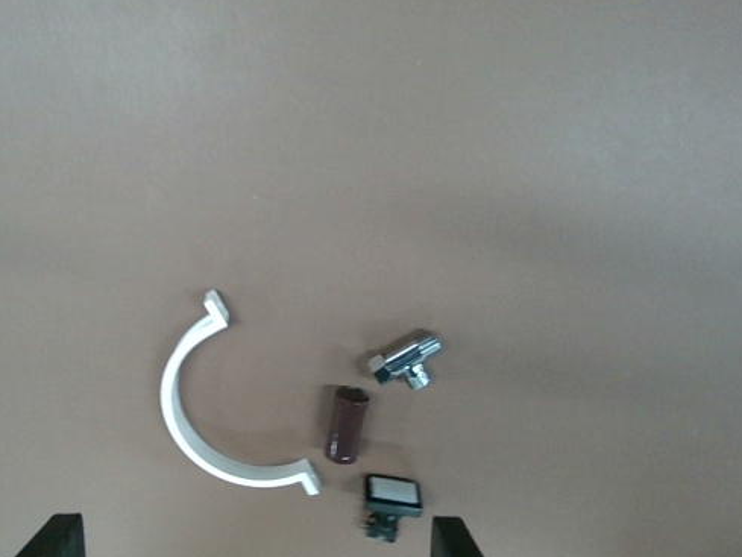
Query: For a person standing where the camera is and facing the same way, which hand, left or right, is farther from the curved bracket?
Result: right
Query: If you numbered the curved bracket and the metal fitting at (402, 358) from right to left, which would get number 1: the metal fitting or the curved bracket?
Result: the metal fitting
